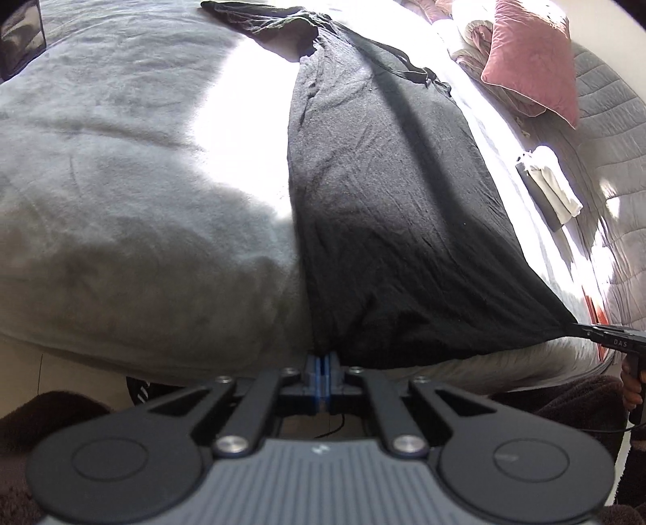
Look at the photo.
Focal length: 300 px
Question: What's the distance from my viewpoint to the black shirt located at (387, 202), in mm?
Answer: Roughly 242 mm from the viewpoint.

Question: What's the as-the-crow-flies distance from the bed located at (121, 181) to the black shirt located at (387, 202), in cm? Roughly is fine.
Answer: About 20 cm.

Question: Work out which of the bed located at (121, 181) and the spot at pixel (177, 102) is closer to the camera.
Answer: The bed located at (121, 181) sits closer.

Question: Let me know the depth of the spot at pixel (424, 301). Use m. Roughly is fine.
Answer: I'd estimate 0.22 m.

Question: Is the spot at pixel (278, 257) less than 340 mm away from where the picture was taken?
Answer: yes

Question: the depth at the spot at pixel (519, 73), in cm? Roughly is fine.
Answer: Roughly 67 cm.

